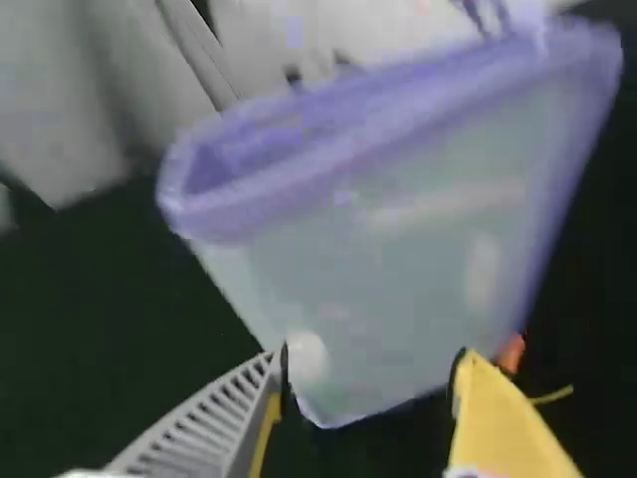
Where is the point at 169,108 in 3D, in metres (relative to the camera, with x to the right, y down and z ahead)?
(-0.192, -0.175, 0.630)

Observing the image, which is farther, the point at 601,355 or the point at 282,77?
the point at 282,77

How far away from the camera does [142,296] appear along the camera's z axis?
1.210 ft

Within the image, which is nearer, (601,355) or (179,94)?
(601,355)

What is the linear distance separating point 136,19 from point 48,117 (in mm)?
165

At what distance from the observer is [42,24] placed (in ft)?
1.68

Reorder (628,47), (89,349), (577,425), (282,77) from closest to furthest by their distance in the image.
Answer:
1. (577,425)
2. (89,349)
3. (628,47)
4. (282,77)

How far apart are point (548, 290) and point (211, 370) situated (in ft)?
0.77

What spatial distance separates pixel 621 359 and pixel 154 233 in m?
0.37

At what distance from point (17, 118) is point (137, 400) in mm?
427

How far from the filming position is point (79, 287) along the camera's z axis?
387 mm

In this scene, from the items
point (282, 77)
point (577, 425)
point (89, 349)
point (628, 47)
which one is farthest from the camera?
point (282, 77)

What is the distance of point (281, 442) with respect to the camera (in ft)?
0.88

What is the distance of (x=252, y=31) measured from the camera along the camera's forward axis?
62.0 centimetres

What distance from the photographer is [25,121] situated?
1.830ft

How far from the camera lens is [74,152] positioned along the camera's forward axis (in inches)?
23.63

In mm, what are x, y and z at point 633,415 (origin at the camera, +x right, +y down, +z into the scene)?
(178, 99, 245)

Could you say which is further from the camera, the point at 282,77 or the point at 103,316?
the point at 282,77

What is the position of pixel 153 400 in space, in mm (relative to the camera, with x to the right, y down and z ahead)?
(-103, 111, 303)

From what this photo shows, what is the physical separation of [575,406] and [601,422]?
1.4 centimetres

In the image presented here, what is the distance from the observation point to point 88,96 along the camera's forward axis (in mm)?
572

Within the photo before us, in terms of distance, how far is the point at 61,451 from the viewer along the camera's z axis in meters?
0.29

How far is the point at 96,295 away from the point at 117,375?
0.284 ft
